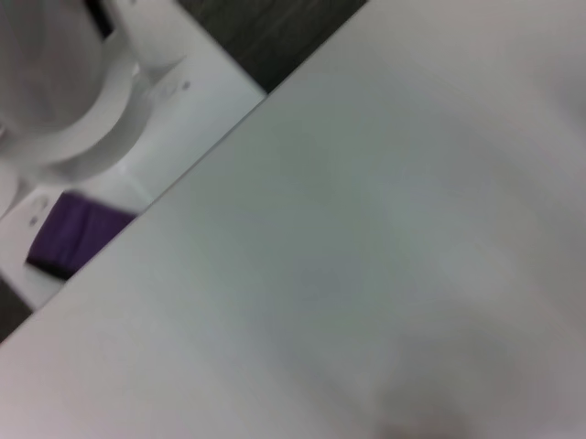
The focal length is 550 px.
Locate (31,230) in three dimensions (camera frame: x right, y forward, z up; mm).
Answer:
(-316, 662, -11)

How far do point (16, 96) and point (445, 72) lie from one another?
0.46 m

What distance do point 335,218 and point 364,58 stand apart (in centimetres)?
6.7

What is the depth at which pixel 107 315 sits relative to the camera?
20.5 centimetres

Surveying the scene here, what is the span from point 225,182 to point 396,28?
0.310ft

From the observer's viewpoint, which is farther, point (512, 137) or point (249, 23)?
point (249, 23)

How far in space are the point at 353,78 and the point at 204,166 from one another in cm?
7.0

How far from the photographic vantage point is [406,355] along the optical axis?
210 millimetres

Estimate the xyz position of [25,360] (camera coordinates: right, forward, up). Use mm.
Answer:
(-98, 201, -50)

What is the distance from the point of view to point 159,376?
203 mm

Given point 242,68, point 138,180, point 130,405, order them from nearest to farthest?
point 130,405 → point 138,180 → point 242,68

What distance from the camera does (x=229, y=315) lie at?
208 millimetres

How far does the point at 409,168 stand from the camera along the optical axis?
221mm

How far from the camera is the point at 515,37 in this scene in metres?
0.23

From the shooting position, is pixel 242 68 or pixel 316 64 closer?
pixel 316 64

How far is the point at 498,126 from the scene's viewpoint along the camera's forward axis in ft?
0.74

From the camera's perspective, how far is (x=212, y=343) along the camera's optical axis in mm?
206

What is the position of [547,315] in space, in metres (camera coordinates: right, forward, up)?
(0.096, 0.216, -0.036)

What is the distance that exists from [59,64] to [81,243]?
20.7 cm

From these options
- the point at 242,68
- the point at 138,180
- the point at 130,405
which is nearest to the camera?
the point at 130,405

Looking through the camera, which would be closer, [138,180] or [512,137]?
[512,137]

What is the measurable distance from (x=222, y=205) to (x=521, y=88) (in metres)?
0.13

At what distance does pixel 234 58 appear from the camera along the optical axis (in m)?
1.00
